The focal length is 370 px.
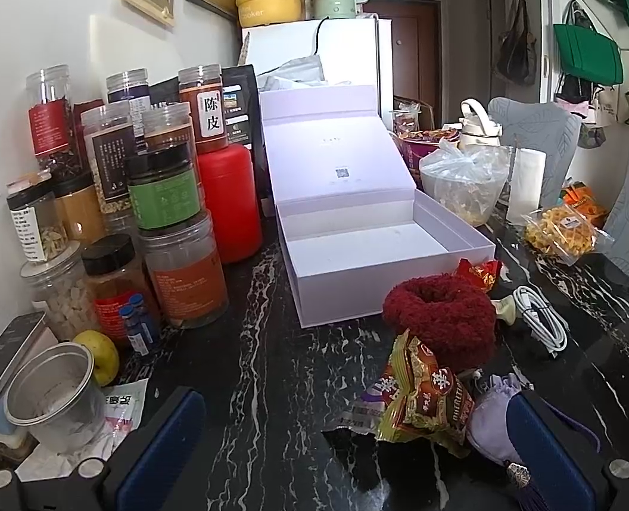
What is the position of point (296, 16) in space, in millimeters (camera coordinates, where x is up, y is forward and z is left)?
(834, 1082, 82)

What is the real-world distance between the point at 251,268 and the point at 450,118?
3.803 m

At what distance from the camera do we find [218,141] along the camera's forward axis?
462 millimetres

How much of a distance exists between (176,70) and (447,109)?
356.8 cm

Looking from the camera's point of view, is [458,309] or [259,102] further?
[259,102]

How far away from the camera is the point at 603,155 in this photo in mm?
1788

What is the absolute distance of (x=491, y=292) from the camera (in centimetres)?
38.8

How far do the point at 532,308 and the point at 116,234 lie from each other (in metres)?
0.453

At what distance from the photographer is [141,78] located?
405 millimetres

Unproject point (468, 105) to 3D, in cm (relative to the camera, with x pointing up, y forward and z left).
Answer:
(33.2, 69.2, -32.2)

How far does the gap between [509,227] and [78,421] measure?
0.630 meters

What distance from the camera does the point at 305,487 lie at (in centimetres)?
20.8

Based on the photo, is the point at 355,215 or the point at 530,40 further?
the point at 530,40

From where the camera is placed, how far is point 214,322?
38.7cm

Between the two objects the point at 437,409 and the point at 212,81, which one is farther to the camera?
the point at 212,81

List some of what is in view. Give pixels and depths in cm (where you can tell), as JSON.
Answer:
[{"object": "open white box", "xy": [383, 261]}, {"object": "snack packet", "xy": [417, 399], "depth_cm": 17.5}]

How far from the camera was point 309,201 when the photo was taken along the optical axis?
538 mm

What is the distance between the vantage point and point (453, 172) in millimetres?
518
